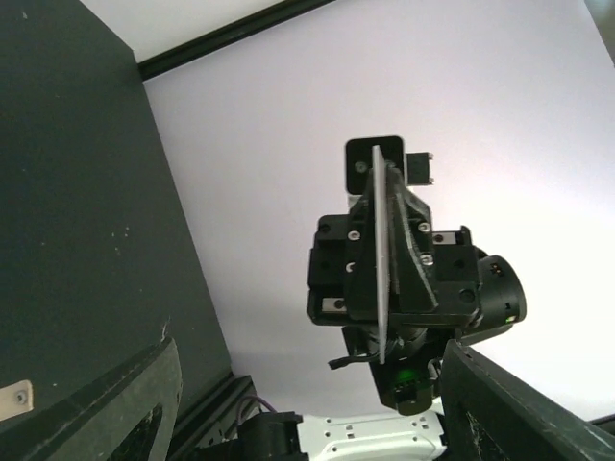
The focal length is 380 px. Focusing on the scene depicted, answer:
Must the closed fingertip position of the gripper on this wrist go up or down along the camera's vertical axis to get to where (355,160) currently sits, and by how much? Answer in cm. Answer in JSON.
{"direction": "up", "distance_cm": 8.2}

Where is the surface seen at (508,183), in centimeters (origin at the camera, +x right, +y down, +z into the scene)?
(41.0, -10.1, 76.7)

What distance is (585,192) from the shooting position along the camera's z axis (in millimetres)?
752

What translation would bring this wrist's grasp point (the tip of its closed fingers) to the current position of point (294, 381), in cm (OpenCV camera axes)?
(-3.0, 27.6, 68.9)

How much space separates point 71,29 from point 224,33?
0.337 m

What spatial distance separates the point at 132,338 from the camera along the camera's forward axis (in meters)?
0.465

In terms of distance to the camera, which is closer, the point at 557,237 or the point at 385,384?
the point at 385,384

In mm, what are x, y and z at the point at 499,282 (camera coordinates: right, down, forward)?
(139, 36, 273)

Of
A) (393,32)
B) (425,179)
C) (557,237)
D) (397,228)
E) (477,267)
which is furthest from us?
(393,32)

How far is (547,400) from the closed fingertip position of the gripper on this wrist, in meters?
0.051

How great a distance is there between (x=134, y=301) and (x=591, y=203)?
85.2 cm

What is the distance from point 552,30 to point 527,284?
0.536 metres

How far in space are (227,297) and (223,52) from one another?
554 mm

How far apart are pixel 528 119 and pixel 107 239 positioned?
0.810 metres

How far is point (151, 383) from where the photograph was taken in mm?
79

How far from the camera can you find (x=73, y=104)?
0.520 m

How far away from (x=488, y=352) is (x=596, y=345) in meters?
0.204

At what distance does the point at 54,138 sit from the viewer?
456 mm

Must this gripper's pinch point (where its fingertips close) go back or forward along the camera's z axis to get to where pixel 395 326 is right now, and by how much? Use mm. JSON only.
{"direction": "forward", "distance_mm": 115}

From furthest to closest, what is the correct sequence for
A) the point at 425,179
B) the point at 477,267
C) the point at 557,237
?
the point at 557,237, the point at 425,179, the point at 477,267

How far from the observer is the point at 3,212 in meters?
0.349

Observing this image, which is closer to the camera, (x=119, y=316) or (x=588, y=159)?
(x=119, y=316)

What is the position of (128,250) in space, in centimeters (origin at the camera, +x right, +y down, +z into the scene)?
(-25.2, 2.4, 52.5)

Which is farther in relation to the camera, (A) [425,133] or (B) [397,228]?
(A) [425,133]

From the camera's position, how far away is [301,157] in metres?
0.818

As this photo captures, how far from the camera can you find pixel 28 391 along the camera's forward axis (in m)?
0.269

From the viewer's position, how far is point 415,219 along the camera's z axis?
0.207m
